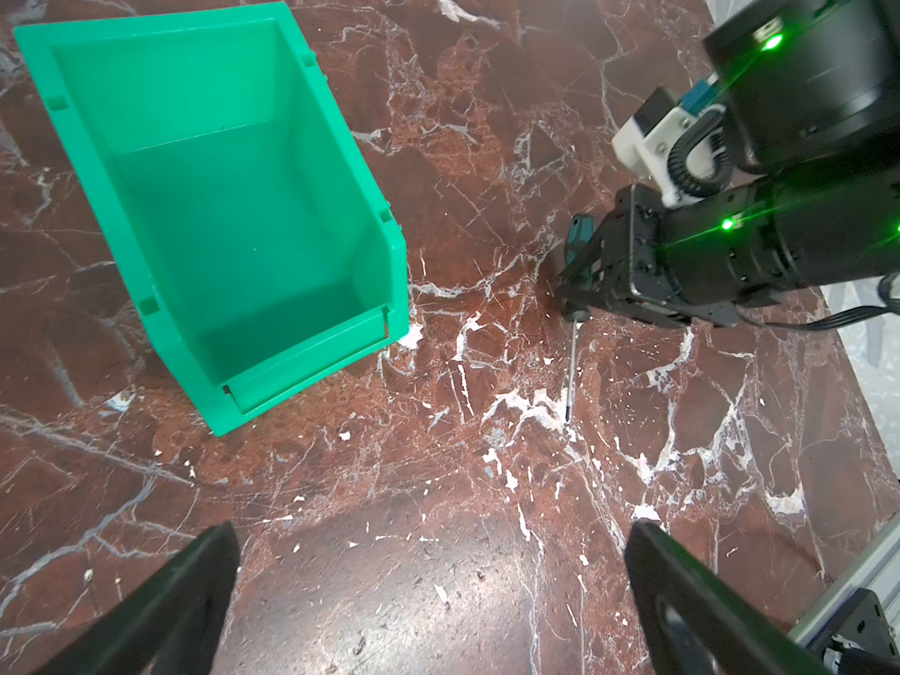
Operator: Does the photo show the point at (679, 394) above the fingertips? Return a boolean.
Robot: True
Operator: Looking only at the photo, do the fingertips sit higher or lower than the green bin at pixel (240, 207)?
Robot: Lower
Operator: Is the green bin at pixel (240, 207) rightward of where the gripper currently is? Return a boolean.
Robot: False
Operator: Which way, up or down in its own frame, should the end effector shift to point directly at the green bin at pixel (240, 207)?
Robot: Up
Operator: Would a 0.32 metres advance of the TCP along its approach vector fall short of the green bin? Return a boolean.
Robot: False
